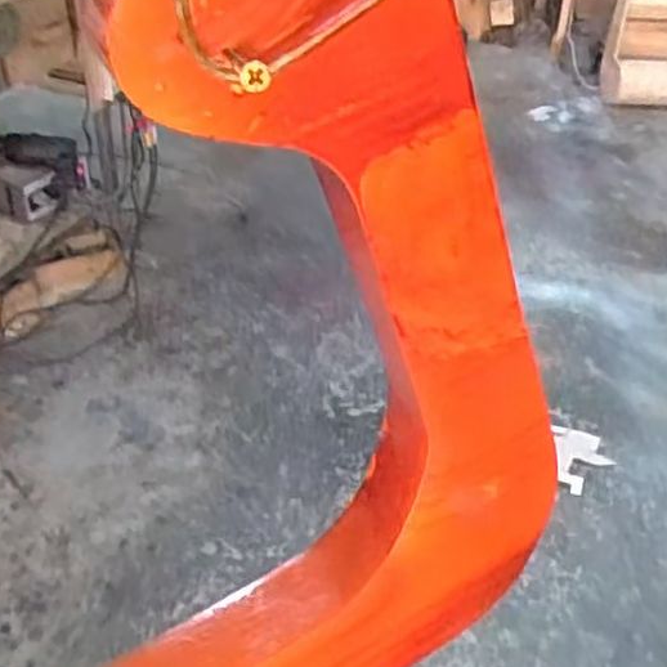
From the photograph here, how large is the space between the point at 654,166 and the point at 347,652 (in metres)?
2.33

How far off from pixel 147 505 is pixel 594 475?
2.712 ft

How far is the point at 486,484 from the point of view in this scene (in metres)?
0.38

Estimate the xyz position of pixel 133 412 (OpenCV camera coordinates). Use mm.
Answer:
(-390, 154, 1732)

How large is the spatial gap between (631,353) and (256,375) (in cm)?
81.0

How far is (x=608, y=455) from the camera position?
167.5 cm

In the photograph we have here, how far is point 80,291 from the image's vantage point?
2.03 meters

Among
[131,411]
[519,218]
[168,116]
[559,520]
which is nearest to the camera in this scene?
[168,116]

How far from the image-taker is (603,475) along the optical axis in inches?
64.55

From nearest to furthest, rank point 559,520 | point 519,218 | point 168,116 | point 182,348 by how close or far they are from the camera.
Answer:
point 168,116 < point 559,520 < point 182,348 < point 519,218

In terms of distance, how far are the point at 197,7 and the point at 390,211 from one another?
3.67 inches

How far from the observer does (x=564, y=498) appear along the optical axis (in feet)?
5.22

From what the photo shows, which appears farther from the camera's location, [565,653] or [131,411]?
[131,411]

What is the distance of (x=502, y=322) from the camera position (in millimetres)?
346

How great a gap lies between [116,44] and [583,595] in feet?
4.58

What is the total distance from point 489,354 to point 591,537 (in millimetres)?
1298

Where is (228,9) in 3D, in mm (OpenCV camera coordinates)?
(-31, -95, 253)

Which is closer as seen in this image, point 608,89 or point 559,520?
point 559,520

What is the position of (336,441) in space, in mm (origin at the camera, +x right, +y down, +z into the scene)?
(7, 204, 1663)

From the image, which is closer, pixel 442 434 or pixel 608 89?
pixel 442 434

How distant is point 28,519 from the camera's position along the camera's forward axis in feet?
5.06

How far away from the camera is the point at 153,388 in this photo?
178.3 cm

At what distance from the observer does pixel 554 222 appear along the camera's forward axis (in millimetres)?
2233
